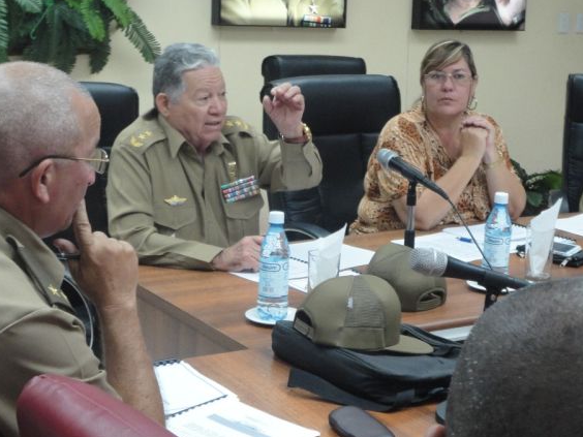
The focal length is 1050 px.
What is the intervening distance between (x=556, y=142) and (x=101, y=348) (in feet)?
15.3

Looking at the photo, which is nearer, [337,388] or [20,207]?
[20,207]

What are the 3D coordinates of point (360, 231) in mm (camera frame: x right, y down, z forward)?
(217, 42, 3327)

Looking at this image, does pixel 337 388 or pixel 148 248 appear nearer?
pixel 337 388

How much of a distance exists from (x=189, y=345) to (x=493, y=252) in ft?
2.74

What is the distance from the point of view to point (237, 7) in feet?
15.7

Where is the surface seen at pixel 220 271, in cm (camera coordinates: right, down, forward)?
(-18, 13, 264)

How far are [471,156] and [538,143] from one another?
111 inches

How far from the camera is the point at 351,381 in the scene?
1809 mm

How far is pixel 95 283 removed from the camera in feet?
5.85

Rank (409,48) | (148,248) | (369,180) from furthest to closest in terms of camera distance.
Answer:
(409,48)
(369,180)
(148,248)

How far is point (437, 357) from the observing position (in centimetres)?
192

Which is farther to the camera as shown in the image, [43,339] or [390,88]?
[390,88]

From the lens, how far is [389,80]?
12.2ft

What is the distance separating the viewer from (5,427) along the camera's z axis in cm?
136

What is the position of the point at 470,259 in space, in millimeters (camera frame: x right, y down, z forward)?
(463, 107, 2710)

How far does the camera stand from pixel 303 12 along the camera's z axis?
4.94 metres

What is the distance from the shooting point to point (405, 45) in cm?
536

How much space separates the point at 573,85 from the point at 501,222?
1554 mm

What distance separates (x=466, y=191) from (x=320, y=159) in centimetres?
48

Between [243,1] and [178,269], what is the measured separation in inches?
94.2

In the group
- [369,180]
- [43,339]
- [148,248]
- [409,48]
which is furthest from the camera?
[409,48]

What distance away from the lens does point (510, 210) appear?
3.33 meters
